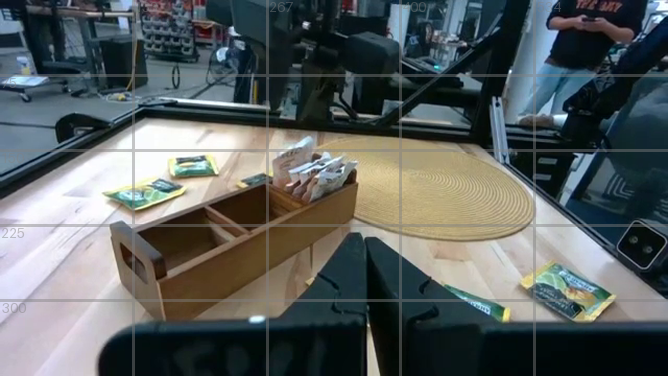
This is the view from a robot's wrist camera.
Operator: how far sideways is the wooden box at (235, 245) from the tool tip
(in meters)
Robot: It's 0.094 m to the left.
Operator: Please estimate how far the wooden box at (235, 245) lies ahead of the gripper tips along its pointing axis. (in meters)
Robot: 0.149 m in the pointing direction.
